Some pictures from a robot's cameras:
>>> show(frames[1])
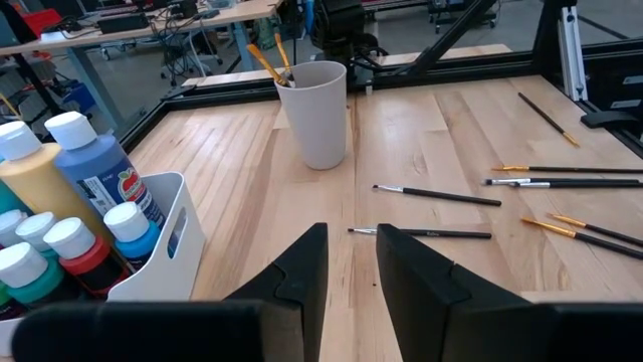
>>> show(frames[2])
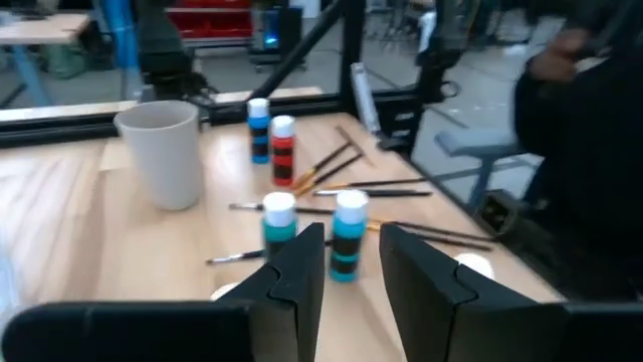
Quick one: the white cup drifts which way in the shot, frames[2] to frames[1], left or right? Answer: right
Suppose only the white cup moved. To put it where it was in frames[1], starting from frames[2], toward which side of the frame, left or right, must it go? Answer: right
